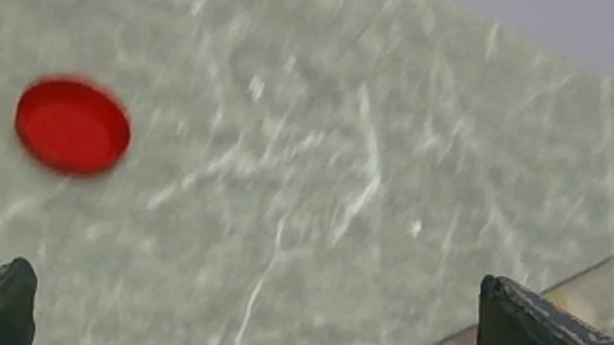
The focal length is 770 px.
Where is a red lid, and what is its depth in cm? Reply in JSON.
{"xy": [73, 124], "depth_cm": 44.6}
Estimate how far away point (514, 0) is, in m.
0.741
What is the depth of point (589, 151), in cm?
71.0
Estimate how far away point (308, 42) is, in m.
0.598
